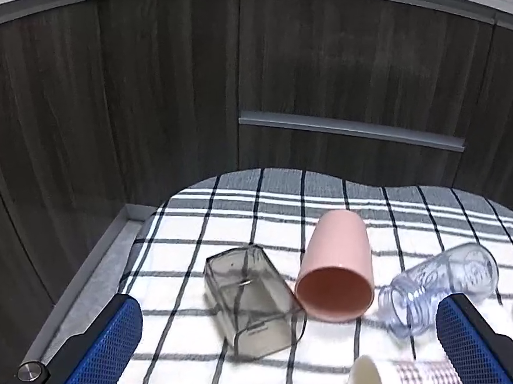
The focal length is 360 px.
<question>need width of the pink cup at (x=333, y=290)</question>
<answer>About 6.6 cm, judging by the image.</answer>
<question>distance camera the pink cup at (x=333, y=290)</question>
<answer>Maybe 33.3 cm.</answer>
